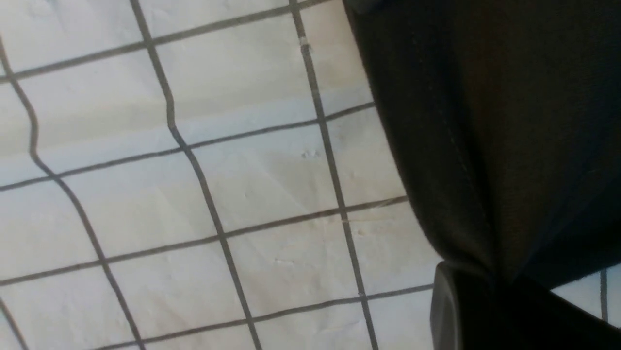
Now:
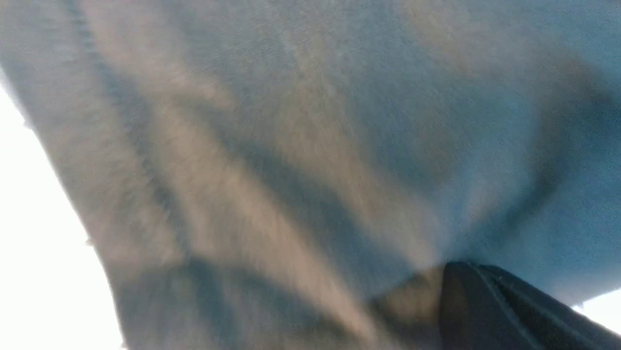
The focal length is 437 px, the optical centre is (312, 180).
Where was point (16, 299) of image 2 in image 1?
out of view
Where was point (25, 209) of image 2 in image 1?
out of view
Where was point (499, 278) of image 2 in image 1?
on the gripper
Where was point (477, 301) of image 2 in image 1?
on the gripper
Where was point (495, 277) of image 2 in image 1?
on the gripper
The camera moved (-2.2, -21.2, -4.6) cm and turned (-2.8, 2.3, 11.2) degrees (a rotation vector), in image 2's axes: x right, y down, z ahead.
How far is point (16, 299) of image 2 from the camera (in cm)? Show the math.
Same point in image 1: out of view, so can't triangulate
Estimated depth ~ 13.5 cm
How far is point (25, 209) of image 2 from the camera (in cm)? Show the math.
Same point in image 1: out of view, so can't triangulate
Estimated depth ~ 12.4 cm
